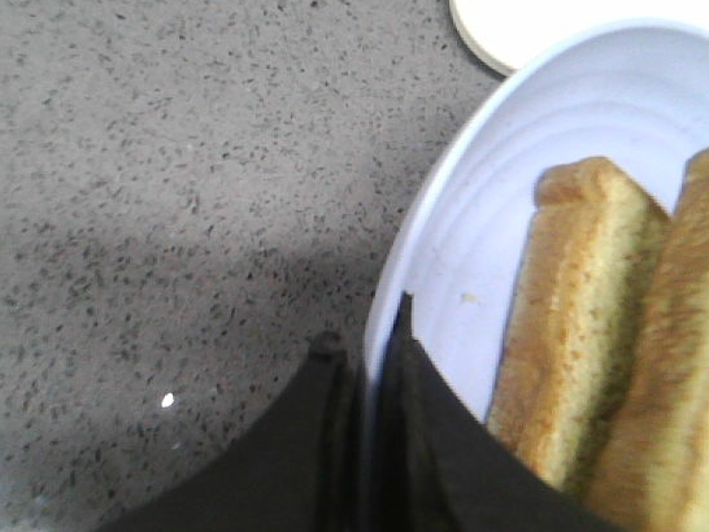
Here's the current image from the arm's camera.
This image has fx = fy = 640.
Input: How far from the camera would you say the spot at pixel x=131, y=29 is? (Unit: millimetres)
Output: 221 mm, roughly.
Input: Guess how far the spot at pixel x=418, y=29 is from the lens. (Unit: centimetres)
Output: Roughly 24.6 cm.
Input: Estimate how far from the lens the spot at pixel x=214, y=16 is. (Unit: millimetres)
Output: Looks like 229 mm.
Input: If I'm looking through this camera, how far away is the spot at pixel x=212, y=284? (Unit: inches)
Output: Depth: 8.1 in.
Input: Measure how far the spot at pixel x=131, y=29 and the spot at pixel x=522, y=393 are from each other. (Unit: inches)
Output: I'd say 6.9 in.
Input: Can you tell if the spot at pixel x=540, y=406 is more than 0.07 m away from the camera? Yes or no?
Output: yes
